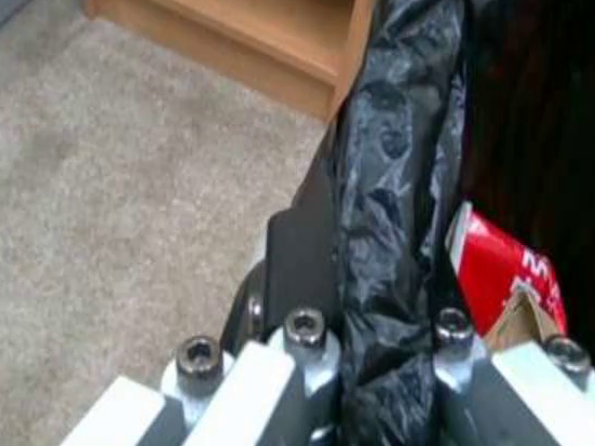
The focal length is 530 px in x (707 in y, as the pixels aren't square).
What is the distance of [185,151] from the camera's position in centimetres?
64.2

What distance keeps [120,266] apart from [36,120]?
203 mm

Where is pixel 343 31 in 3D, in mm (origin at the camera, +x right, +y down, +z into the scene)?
(66, -205, 749)

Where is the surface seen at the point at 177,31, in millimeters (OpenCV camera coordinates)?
(-169, -202, 738)

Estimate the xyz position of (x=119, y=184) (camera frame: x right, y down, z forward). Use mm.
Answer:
(-200, -33, 591)

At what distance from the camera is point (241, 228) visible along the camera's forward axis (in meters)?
0.589

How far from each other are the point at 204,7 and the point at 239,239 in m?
0.275

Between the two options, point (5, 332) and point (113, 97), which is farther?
point (113, 97)

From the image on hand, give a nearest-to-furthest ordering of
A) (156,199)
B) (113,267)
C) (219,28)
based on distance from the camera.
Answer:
1. (113,267)
2. (156,199)
3. (219,28)

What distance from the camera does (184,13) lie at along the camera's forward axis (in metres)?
0.714

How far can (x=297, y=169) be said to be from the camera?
2.182 ft

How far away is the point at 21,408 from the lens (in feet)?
1.415

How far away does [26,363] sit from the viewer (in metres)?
0.453

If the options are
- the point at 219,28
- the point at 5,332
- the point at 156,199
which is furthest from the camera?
the point at 219,28

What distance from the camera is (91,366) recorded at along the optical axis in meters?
0.464

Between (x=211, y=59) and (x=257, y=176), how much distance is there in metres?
0.178

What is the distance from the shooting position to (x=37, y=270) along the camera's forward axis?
50.6 cm

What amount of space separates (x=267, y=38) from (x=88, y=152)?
0.255m

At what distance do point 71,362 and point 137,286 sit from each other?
0.083 meters

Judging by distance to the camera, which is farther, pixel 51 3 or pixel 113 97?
pixel 51 3

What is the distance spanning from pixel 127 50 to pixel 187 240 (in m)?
0.284

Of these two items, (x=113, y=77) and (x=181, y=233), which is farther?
(x=113, y=77)

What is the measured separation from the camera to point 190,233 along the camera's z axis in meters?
0.571
